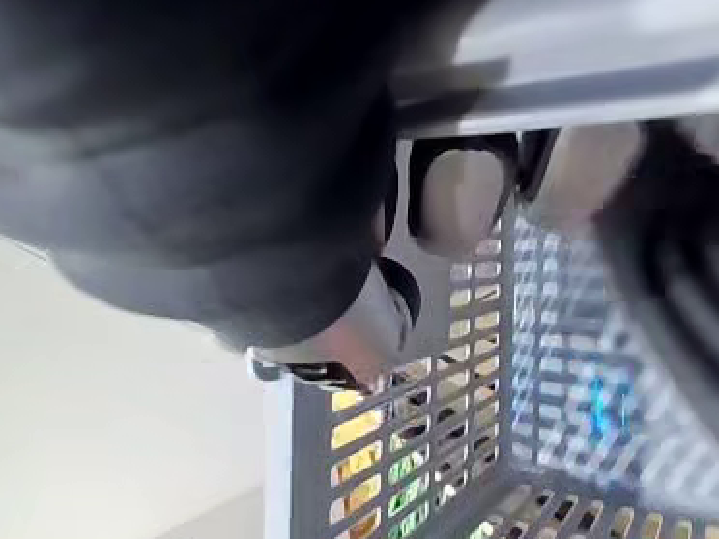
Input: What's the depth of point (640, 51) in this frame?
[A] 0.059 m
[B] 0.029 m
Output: A
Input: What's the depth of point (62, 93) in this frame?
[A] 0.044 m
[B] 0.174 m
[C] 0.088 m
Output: A
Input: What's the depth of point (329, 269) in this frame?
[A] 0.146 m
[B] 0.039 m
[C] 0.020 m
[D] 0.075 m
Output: D
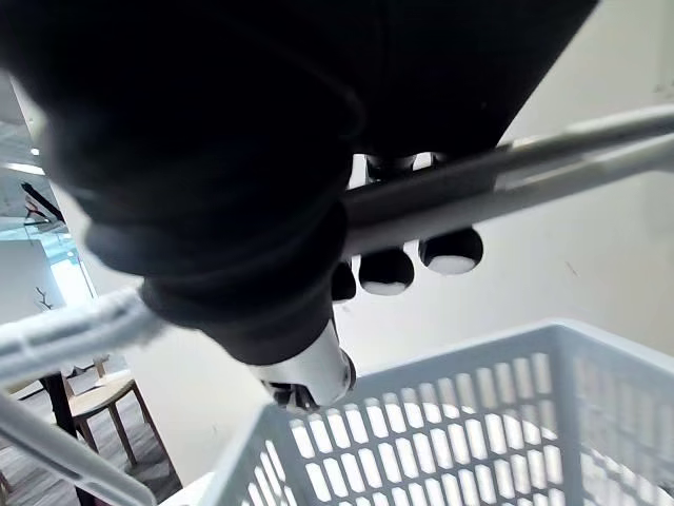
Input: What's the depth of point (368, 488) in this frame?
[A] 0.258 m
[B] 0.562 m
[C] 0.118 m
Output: A
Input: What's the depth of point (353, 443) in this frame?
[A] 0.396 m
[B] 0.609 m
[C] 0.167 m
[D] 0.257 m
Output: D
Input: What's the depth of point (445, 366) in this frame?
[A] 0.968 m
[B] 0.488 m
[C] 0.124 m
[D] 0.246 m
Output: D
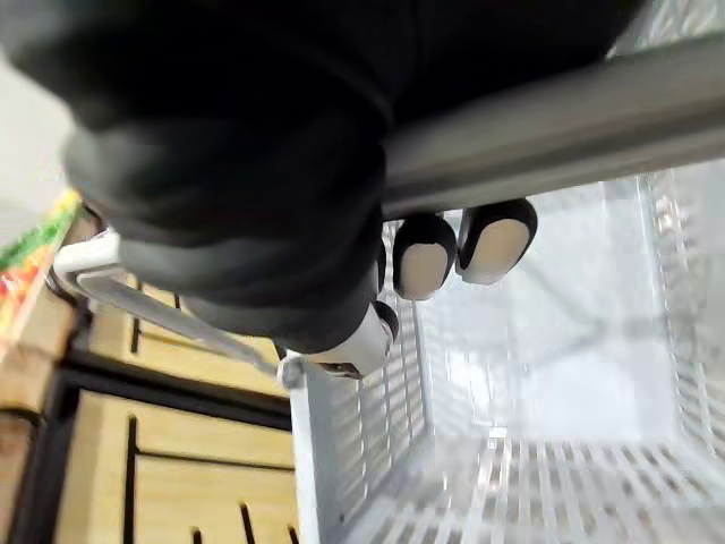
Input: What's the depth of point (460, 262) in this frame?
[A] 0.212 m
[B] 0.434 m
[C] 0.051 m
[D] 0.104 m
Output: D
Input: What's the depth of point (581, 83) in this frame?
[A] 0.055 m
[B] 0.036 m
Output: A
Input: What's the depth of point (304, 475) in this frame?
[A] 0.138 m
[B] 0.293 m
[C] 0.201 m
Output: C
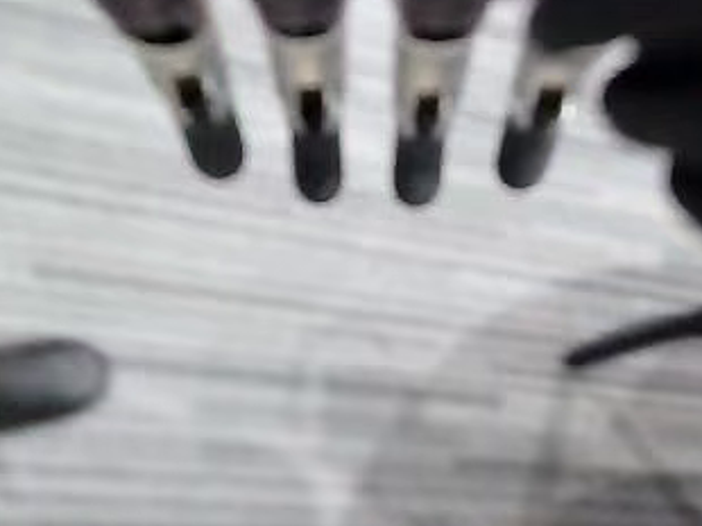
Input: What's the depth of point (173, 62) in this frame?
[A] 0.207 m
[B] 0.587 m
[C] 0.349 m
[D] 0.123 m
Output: D
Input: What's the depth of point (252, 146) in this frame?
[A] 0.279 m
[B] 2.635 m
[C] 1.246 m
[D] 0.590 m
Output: D
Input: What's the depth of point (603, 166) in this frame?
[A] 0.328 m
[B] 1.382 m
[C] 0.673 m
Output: C
